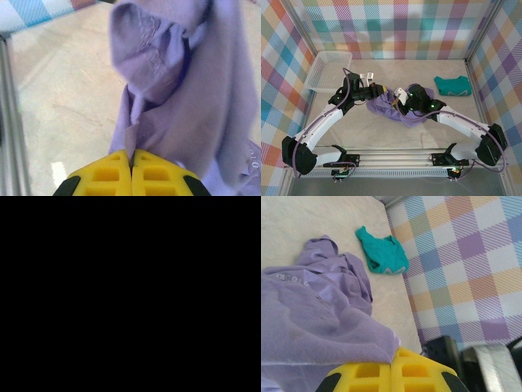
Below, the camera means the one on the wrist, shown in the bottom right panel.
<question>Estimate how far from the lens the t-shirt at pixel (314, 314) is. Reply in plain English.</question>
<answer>The distance from the camera to the t-shirt at pixel (314, 314) is 22.6 cm.</answer>
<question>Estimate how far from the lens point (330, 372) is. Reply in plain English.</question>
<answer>The distance from the camera to point (330, 372) is 6.4 cm.</answer>
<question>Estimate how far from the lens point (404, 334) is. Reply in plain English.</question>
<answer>The distance from the camera to point (404, 334) is 62.7 cm.</answer>
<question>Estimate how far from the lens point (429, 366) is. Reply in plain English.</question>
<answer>The distance from the camera to point (429, 366) is 6.7 cm.</answer>
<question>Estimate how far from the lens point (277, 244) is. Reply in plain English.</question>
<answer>The distance from the camera to point (277, 244) is 31.4 cm.</answer>
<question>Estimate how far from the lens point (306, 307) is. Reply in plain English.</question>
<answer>The distance from the camera to point (306, 307) is 22.6 cm.</answer>
